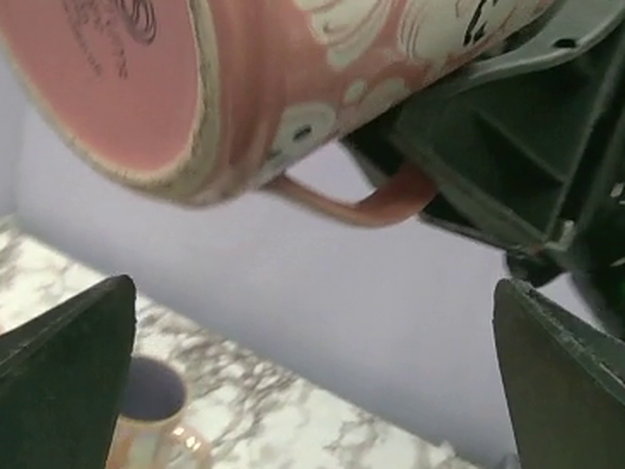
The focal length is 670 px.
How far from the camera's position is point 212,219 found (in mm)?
857

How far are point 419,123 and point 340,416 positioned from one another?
0.70m

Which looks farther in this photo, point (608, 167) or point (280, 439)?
point (280, 439)

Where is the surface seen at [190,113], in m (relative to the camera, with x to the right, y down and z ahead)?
(-0.019, -0.019, 0.105)

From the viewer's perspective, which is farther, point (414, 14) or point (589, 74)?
point (589, 74)

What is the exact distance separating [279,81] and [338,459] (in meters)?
0.72

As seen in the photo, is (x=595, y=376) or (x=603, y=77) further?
(x=603, y=77)

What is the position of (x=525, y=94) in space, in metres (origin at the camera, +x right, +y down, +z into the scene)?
(0.067, -0.044, 0.206)

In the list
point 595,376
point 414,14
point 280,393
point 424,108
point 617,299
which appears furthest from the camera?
point 280,393

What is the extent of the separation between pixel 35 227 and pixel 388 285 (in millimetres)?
502

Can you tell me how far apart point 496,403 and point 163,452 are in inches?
16.71

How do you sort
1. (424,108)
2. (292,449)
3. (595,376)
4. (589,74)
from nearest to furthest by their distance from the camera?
(595,376), (424,108), (589,74), (292,449)

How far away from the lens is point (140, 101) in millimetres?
113

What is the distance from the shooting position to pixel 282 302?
34.21 inches

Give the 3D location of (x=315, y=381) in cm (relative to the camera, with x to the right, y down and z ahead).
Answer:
(0.4, 19.4, 89.4)

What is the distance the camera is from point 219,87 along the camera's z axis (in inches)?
3.92

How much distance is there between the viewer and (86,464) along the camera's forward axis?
124mm

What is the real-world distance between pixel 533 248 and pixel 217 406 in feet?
2.03

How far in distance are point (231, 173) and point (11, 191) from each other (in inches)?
35.69

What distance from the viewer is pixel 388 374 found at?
85.9 centimetres

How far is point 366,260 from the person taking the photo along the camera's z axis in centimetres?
81.2

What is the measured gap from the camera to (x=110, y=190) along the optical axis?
889 millimetres

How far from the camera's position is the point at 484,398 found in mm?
830
